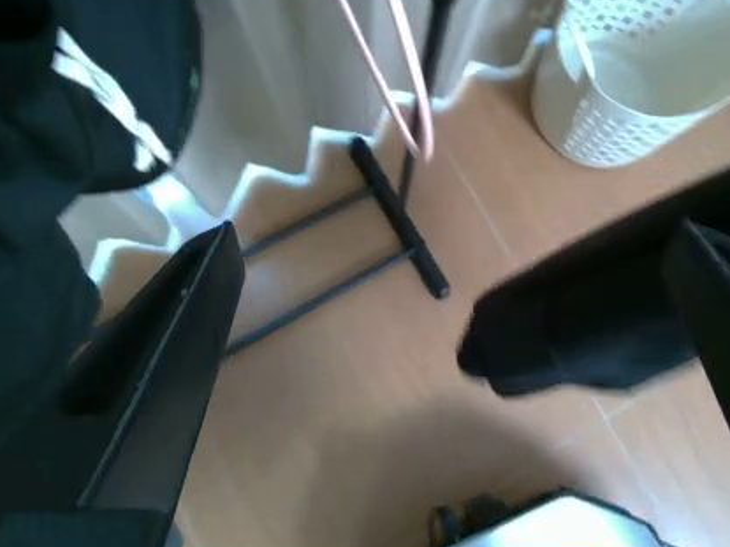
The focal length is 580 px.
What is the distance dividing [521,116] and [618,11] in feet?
1.012

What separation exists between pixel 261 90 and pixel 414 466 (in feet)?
2.490

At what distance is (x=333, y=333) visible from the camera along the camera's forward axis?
3.965 feet

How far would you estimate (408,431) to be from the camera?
3.810ft

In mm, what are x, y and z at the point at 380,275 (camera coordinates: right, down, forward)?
(37, 3, 1235)

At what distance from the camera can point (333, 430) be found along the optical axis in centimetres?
116.5

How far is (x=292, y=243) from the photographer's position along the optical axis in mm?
1253

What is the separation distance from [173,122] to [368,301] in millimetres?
704

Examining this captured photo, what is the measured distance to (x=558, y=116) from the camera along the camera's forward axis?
3.826ft

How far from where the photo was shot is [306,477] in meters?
1.144

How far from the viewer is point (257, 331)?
1.202m

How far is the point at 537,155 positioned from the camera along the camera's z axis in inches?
51.23

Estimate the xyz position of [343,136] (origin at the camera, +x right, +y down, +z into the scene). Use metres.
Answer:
(-0.044, -0.308, 1.286)

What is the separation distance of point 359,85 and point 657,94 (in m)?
0.727

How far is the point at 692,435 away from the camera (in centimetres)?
114.6

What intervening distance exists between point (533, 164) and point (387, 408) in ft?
2.107

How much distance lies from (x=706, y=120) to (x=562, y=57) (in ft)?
1.871

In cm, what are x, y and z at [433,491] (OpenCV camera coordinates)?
(13.8, 43.2, 113.3)

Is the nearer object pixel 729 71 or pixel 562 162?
pixel 729 71
